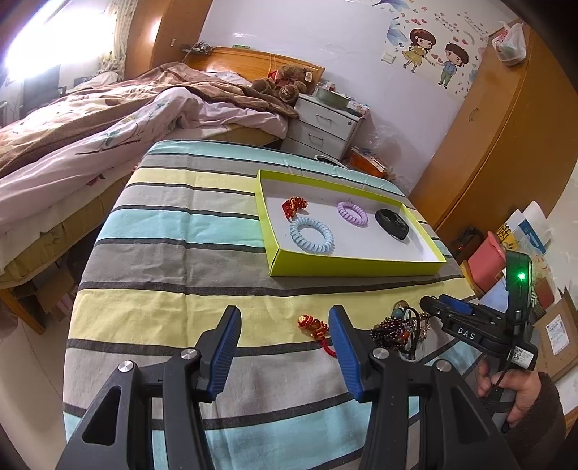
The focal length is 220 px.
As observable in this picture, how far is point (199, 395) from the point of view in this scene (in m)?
0.061

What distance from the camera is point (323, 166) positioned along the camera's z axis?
0.436 meters

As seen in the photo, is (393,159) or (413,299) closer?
(413,299)

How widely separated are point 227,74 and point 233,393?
204.0 cm

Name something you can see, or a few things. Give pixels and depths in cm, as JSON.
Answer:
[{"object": "striped cloth", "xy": [173, 260], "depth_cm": 17.6}, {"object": "red knotted charm", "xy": [313, 324], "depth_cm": 17.7}]

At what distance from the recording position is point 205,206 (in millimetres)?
240

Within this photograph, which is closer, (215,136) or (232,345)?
(232,345)

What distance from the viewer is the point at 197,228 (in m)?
0.213

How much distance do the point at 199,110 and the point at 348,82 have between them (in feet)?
4.119

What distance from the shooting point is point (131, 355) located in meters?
0.111

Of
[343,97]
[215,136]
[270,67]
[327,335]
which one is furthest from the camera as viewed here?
[270,67]

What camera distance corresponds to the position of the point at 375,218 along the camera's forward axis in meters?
0.354

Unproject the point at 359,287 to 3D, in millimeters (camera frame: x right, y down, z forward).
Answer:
(81, 38, 233)

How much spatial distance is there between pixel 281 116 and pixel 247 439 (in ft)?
4.415

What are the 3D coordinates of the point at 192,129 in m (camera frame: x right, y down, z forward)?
(-0.351, -0.458, 0.681)

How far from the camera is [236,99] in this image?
3.005 ft

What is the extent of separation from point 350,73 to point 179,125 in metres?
1.401

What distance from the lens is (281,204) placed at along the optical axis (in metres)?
0.290
